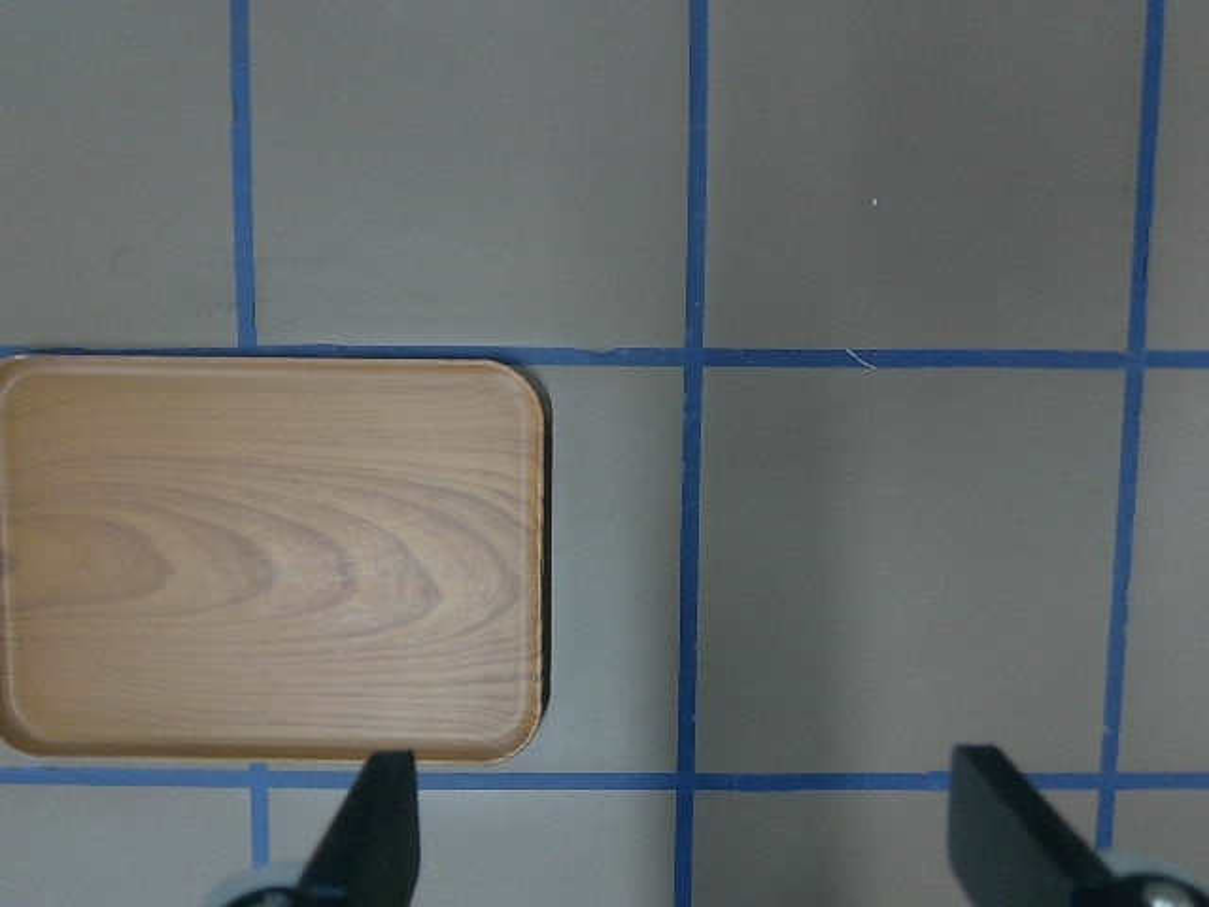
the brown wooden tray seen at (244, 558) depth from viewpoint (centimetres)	48.7
